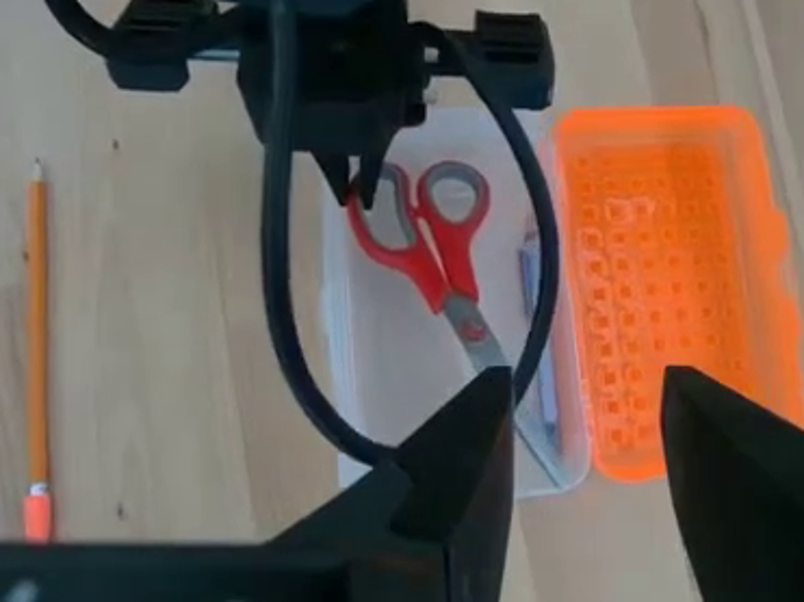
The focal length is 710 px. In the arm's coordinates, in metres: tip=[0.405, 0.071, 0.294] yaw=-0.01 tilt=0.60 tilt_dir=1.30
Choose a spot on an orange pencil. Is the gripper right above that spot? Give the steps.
Orange pencil: pixel (37, 211)
Where the gripper would land: (431, 435)
Gap right in the picture ≈ -0.217 m
Gap up in the picture ≈ 0.116 m
Picture right, in the arm's axes = (cos(yaw), sin(yaw)) = (cos(-0.01), sin(-0.01)) = (1.000, -0.010)
Picture up, in the arm's axes = (-sin(yaw), cos(yaw)) = (0.010, 1.000)
Move = gap right × picture right + gap up × picture up = -0.217 × (1.000, -0.010) + 0.116 × (0.010, 1.000) = (-0.216, 0.118) m
Goal = tip + move = (0.405, 0.071) + (-0.216, 0.118) = (0.189, 0.189) m
Length of the move = √((-0.216)² + 0.118²) = 0.246 m
Lined up (within 0.02 m)? 0.246 ≥ 0.02, so no
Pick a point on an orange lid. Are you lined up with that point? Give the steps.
Orange lid: pixel (681, 297)
Where the gripper would land: (431, 435)
Gap right in the picture ≈ 0.153 m
Gap up in the picture ≈ 0.086 m
Picture right, in the arm's axes = (cos(yaw), sin(yaw)) = (cos(-0.01), sin(-0.01)) = (1.000, -0.010)
Picture up, in the arm's axes = (-sin(yaw), cos(yaw)) = (0.010, 1.000)
Move = gap right × picture right + gap up × picture up = 0.153 × (1.000, -0.010) + 0.086 × (0.010, 1.000) = (0.154, 0.084) m
Goal = tip + move = (0.405, 0.071) + (0.154, 0.084) = (0.559, 0.155) m
Length of the move = √(0.154² + 0.084²) = 0.175 m
Lined up (within 0.02 m)? 0.175 ≥ 0.02, so no
